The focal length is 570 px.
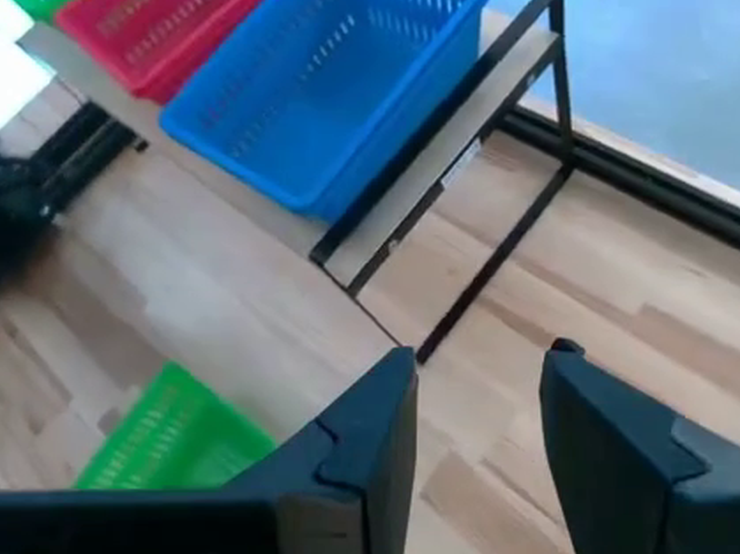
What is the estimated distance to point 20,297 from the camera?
601 mm

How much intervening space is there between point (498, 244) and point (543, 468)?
0.17 meters

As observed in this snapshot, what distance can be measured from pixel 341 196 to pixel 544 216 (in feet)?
0.77

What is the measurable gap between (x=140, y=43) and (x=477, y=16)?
247 mm

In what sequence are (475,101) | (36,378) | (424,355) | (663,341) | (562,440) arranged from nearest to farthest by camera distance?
(562,440) → (475,101) → (663,341) → (424,355) → (36,378)

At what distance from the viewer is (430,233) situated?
47.9 centimetres

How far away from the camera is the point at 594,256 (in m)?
0.42

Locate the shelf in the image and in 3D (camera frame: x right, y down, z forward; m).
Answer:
[435,172], at (0.037, -0.059, 0.319)

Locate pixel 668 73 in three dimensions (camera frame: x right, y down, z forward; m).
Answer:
(0.809, -0.553, 1.464)

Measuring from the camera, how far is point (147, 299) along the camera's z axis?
54.8cm

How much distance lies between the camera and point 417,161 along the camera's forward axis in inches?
12.43

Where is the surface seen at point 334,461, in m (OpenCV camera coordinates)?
(-0.004, 0.020, 0.064)

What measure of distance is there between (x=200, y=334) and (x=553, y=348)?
11.70 inches

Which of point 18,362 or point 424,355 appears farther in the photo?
point 18,362

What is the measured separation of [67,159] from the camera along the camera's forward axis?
0.66 metres

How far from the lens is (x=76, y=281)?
58.6cm

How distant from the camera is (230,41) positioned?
32.0 centimetres

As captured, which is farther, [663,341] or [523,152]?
[523,152]
